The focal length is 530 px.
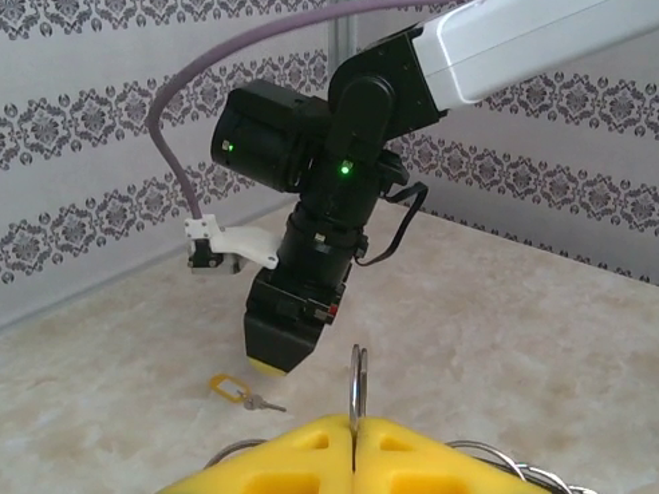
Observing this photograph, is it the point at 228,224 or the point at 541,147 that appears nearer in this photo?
the point at 541,147

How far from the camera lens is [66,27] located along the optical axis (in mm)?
618

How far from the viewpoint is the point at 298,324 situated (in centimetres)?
40.1

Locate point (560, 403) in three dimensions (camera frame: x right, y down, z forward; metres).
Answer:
(0.223, 0.151, 0.496)

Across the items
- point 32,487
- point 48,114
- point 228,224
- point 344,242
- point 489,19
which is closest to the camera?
point 489,19

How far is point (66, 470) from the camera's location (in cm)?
44.8

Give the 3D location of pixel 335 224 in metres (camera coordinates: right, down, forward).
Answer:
(0.004, -0.016, 0.365)

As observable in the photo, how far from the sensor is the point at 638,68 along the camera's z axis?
2.154 ft

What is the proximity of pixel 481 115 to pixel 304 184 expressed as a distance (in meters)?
0.552

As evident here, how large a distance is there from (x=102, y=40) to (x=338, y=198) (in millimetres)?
465

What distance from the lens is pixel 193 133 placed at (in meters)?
0.789

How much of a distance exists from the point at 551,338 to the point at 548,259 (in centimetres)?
18.8

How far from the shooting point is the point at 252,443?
467 millimetres

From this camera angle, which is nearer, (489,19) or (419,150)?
(489,19)

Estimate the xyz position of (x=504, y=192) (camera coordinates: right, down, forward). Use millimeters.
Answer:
(285, -89, 849)

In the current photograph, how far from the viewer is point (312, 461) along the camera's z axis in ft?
0.244

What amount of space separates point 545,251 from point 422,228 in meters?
0.189

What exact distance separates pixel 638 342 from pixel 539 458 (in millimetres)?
224

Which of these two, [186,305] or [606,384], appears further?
[186,305]

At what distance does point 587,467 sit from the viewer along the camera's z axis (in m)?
0.432

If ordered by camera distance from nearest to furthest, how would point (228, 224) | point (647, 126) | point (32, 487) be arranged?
point (32, 487)
point (647, 126)
point (228, 224)

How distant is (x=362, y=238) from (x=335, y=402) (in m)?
0.197

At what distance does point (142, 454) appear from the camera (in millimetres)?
460
